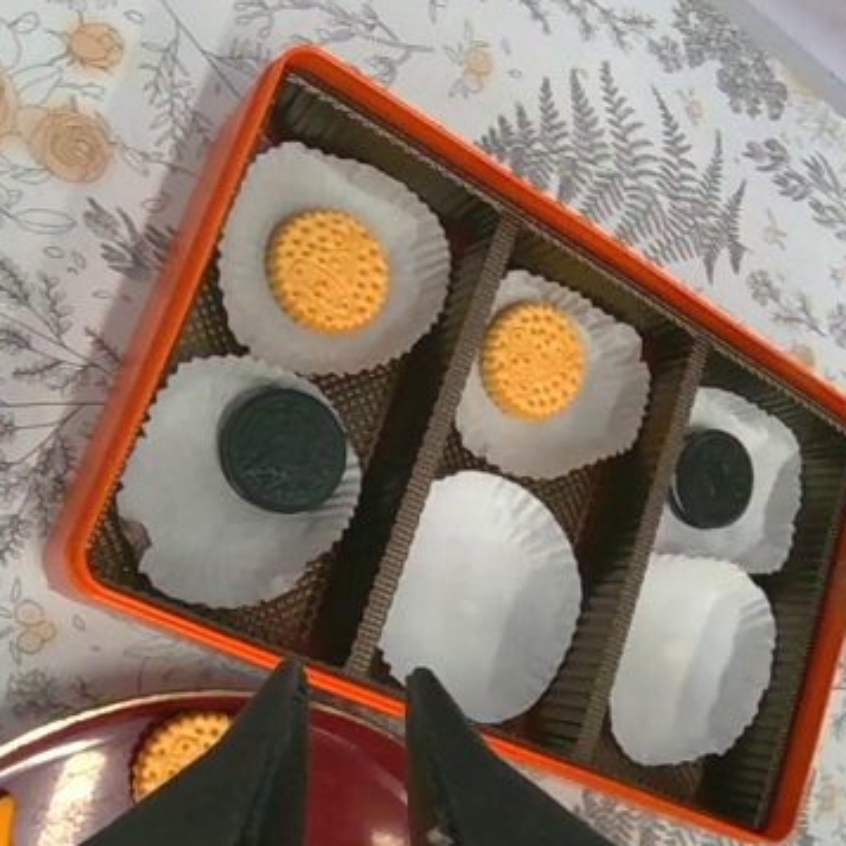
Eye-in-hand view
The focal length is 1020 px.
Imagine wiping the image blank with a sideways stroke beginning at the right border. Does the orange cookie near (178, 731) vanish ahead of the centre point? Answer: no
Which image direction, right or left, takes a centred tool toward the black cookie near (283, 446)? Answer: left
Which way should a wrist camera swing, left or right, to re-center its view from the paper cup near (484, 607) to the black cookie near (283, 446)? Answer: left
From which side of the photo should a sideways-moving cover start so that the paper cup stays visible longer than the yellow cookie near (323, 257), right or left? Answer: left
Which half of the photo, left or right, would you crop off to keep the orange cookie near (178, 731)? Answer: right
